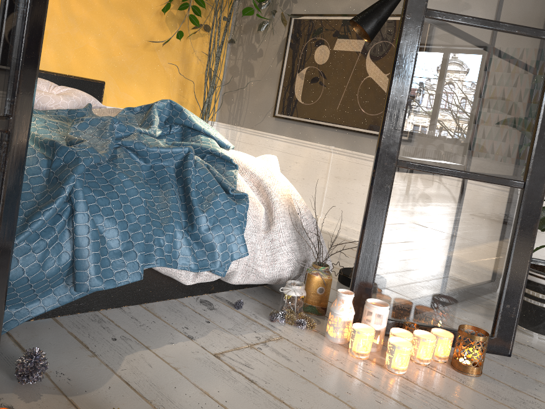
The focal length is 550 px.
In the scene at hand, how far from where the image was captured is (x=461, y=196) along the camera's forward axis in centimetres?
203

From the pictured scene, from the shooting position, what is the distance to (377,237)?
205 centimetres

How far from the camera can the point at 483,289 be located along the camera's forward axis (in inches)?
82.3

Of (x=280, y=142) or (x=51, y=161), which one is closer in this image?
(x=51, y=161)

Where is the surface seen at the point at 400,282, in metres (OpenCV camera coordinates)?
(0.48, 0.29, 2.09)

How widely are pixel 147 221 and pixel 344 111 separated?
2265 mm

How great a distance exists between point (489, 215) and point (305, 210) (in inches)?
32.4

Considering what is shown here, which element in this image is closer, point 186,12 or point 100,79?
point 100,79

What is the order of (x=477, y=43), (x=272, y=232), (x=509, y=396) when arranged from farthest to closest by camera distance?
(x=272, y=232), (x=477, y=43), (x=509, y=396)

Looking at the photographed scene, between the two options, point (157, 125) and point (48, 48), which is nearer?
point (157, 125)

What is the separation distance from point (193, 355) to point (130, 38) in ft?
9.81

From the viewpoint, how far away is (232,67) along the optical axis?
468 cm

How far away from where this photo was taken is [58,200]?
1569mm

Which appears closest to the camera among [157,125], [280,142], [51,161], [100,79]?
[51,161]

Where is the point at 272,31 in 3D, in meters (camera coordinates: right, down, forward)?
(0.00, -1.39, 4.32)

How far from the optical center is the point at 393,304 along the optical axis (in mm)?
2105

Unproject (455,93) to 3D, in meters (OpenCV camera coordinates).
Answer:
(0.67, -0.40, 1.97)

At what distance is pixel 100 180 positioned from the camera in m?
1.80

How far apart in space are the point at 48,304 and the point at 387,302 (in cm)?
112

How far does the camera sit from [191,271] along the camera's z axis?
195cm

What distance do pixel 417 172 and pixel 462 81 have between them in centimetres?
37

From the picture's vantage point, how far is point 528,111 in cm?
198

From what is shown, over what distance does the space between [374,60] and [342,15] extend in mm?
449
